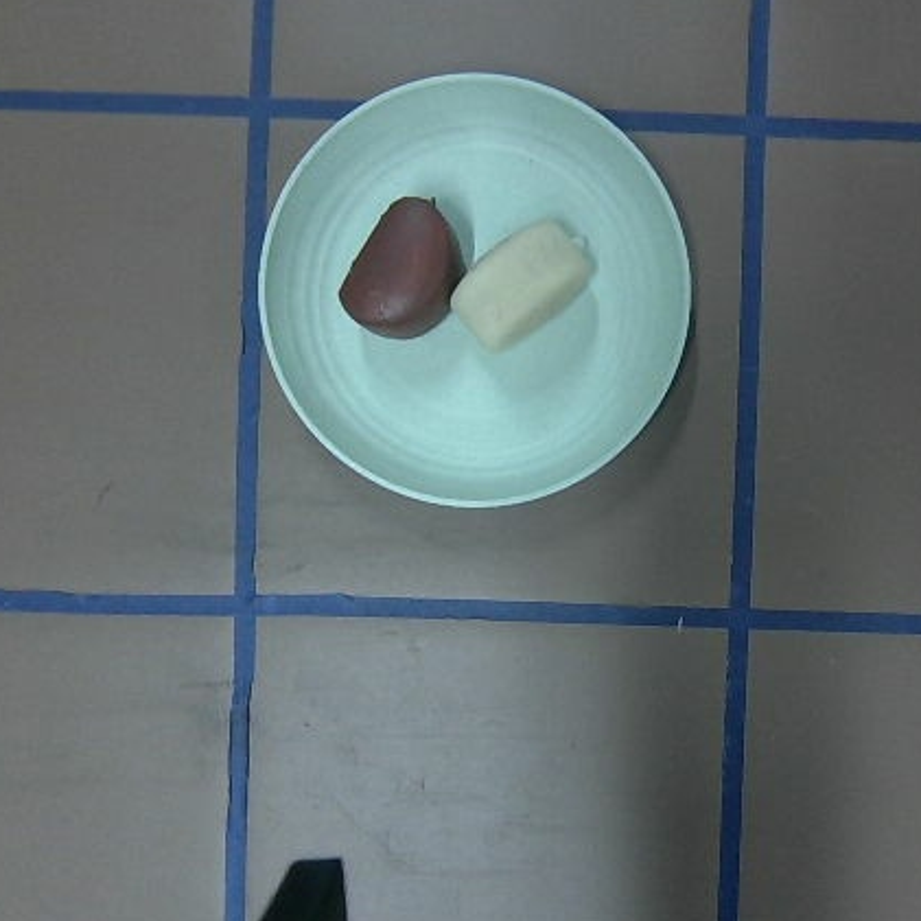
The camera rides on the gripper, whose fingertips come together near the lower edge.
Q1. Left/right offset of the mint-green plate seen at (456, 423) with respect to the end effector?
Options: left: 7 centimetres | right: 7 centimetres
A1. left: 7 centimetres

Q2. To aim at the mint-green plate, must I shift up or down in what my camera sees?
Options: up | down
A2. up

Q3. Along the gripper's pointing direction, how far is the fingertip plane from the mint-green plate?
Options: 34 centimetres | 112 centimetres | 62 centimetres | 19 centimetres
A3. 34 centimetres

